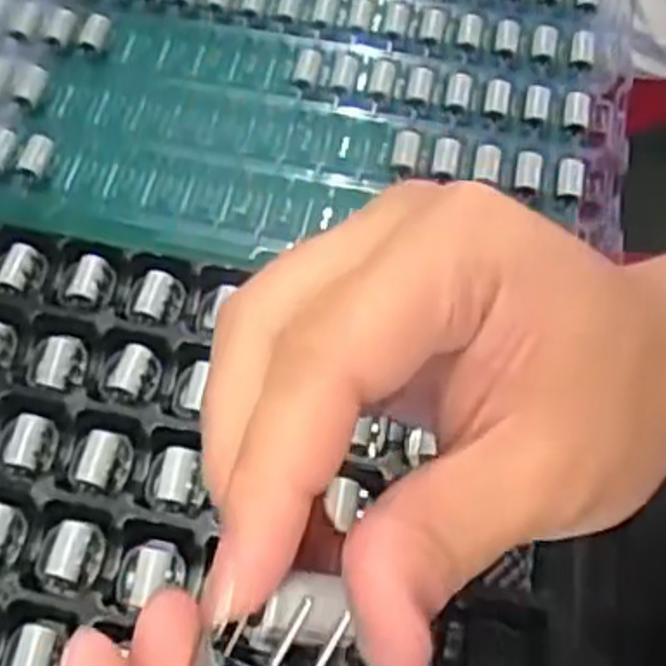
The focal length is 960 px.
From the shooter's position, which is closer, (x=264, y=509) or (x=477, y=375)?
(x=264, y=509)

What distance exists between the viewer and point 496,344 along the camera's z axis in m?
0.199

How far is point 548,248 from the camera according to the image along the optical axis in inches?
8.01

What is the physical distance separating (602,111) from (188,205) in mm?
213

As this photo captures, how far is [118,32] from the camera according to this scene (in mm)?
504

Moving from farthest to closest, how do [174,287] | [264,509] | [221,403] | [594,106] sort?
[594,106], [174,287], [221,403], [264,509]

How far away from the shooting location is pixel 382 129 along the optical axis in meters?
0.472

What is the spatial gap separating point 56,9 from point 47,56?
33 mm

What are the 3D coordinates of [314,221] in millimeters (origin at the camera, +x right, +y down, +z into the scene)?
(-9, -53, 451)

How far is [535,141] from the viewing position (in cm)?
47.5

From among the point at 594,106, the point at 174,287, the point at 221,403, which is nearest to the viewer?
the point at 221,403

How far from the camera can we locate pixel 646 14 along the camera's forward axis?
0.760 m

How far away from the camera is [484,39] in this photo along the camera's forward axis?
20.28 inches

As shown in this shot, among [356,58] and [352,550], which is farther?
[356,58]

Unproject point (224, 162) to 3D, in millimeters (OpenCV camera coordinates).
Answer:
(-54, -85, 470)

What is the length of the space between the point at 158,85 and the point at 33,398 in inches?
7.17

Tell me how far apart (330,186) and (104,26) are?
0.535ft

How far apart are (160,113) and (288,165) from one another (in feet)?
0.247

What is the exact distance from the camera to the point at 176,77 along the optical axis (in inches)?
19.45

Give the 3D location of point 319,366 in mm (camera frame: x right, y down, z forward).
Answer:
(-3, 6, 180)

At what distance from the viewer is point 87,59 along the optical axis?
497mm

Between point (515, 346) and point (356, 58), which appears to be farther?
point (356, 58)
